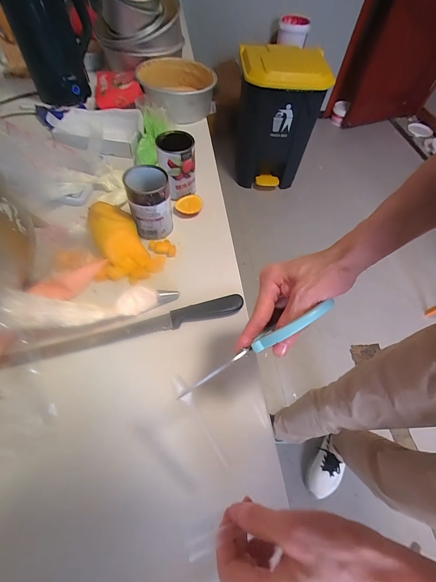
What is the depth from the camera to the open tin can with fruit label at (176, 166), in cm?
55.1
